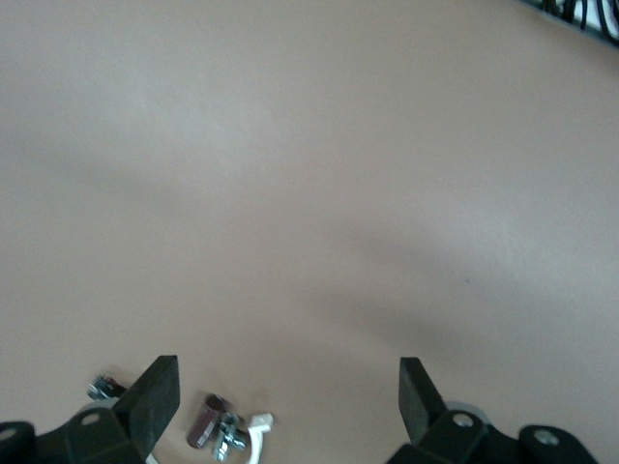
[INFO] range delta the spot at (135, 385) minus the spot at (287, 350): -35.4 centimetres
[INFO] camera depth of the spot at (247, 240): 45.6 centimetres
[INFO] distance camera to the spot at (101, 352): 47.7 centimetres
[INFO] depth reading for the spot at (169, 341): 47.5 centimetres
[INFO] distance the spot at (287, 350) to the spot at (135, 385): 36.8 centimetres
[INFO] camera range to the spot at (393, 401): 48.9 centimetres
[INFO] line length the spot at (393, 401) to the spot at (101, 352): 38.3 centimetres
